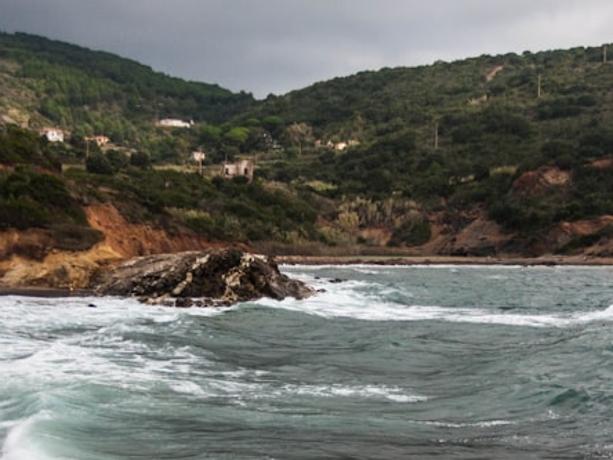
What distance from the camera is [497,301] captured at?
125 ft

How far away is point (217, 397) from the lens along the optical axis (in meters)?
14.2

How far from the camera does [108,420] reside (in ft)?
39.2

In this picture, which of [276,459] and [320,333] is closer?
[276,459]

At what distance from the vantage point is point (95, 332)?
22.2m

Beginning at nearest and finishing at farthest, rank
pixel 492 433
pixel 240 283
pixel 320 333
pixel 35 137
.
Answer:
pixel 492 433 < pixel 320 333 < pixel 240 283 < pixel 35 137

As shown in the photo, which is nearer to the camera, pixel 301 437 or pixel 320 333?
pixel 301 437

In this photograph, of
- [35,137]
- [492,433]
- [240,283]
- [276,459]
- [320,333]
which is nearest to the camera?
[276,459]

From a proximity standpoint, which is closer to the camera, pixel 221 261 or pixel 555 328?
pixel 555 328

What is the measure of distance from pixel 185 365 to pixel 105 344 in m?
3.25

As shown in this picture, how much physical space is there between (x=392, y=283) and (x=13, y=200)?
21.8m

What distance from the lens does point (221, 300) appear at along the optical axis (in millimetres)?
31959

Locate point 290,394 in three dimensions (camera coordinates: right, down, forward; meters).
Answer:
(-0.28, 2.86, 14.73)

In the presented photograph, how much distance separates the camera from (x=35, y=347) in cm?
1879

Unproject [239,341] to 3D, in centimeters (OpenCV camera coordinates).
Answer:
(-170, 285, 2162)

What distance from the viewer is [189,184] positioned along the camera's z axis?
76.9 metres

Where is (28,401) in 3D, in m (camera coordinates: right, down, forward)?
(-4.16, 2.56, 12.59)

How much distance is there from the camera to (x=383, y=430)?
12069 millimetres

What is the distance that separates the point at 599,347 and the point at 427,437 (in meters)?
10.5

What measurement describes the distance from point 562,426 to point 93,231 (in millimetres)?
33607

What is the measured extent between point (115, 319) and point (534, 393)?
1434 cm

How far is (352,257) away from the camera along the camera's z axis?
7829 centimetres

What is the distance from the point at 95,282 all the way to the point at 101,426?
26562 millimetres
